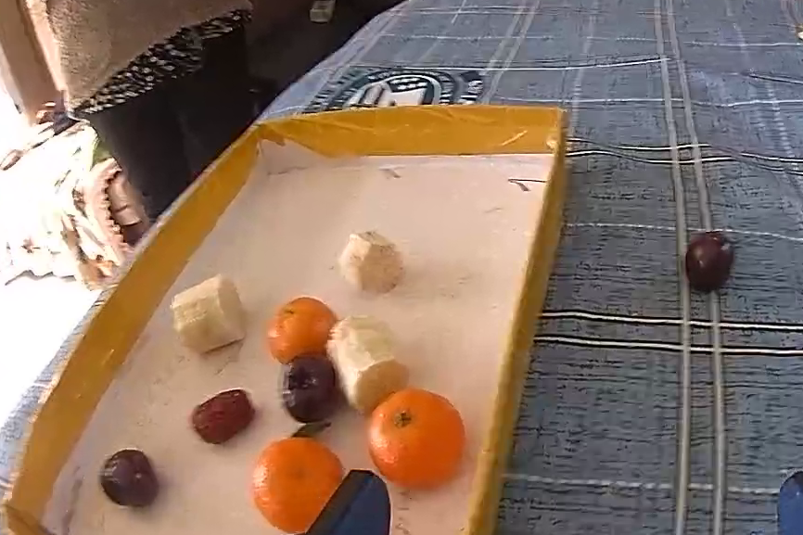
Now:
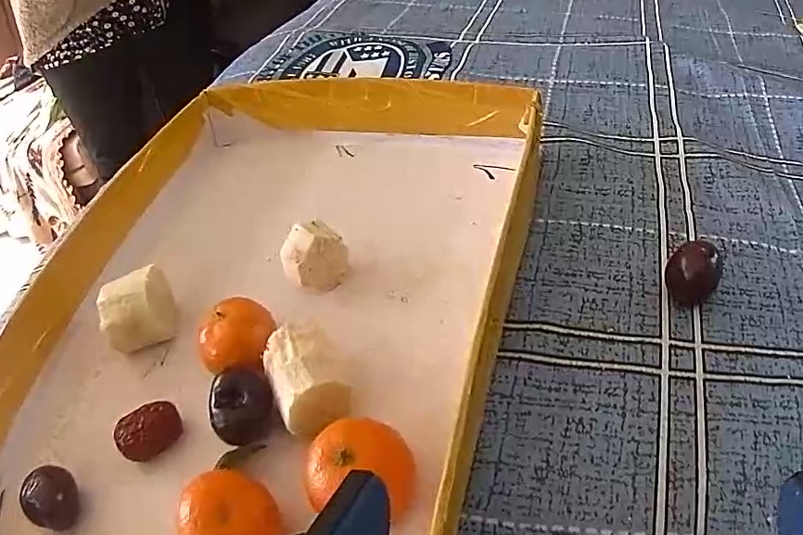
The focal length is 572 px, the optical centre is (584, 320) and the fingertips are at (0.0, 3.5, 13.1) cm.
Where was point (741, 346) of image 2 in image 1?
[755, 323]
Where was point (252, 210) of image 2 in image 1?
[309, 226]
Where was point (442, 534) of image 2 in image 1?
[485, 493]
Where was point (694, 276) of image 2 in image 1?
[708, 264]
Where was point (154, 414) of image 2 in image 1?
[228, 401]
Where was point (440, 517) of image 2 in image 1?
[483, 479]
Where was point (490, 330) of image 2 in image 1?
[528, 319]
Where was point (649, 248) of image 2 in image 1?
[669, 243]
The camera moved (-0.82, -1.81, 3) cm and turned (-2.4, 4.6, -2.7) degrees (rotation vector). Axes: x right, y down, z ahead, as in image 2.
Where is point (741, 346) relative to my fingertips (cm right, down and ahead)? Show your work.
Match in image 1: (755, 323)
Lens distortion: small
Corrected for the turn = (755, 323) rotated by (2.4, -4.6, 2.7) degrees = (706, 306)
Parallax in y = 306 - 346 = -40 px
Pixels from centre = 306 - 320 = -14 px
Depth = (focal length · move down - pixels from centre · move ahead) / parallax = (572 · (-1.81) - (-14) · 3) / (-40) = (-1035.32 - (-42)) / (-40) = -993.32 / (-40) = 24.8 cm
Right of the camera ≈ 7.0 cm
Down from the camera ≈ 1.1 cm
Offset = (right, down, depth) - fingertips = (7.0, 1.1, 24.8) - (0.0, 3.5, 13.1) = (7.0, -2.4, 11.7) cm
Is that point where the fingertips would close? no
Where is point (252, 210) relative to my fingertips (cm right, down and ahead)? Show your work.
Match in image 1: (309, 226)
Lens distortion: too large to triangulate
Estimated depth ≈ 27.3 cm
Right of the camera ≈ -18.3 cm
Down from the camera ≈ -6.1 cm
Offset = (right, down, depth) - fingertips = (-18.3, -6.1, 27.3) - (0.0, 3.5, 13.1) = (-18.3, -9.6, 14.2) cm
Is that point where the fingertips would close? no
